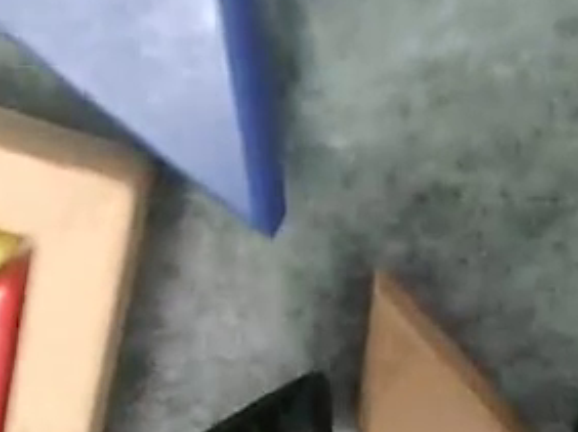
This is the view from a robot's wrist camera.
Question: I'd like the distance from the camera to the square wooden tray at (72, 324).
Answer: The depth is 10.6 cm.

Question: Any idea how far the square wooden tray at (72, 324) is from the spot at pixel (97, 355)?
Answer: Approximately 0.5 cm.

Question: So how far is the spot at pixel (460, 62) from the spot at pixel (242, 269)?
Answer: 3.5 cm or so.

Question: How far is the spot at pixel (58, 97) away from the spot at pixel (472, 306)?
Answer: 5.3 cm

